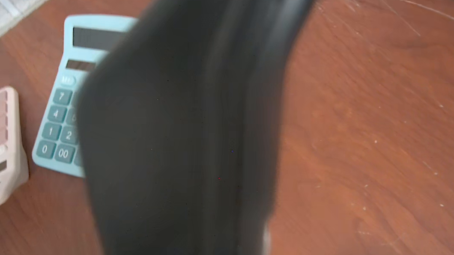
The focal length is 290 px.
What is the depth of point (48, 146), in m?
0.279
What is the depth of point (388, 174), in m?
0.232
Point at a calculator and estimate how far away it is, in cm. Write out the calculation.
Pixel: (93, 33)
Opposite edges: (50, 169), (102, 15)
Size in the image = √((102 - 50)² + (169 - 15)²) = 163 px
True size ≈ 15.0 cm
Distance = focal length × true size / size in the image = 290 × 15.0 / 163 = 26.7 cm
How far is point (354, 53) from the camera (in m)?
0.272
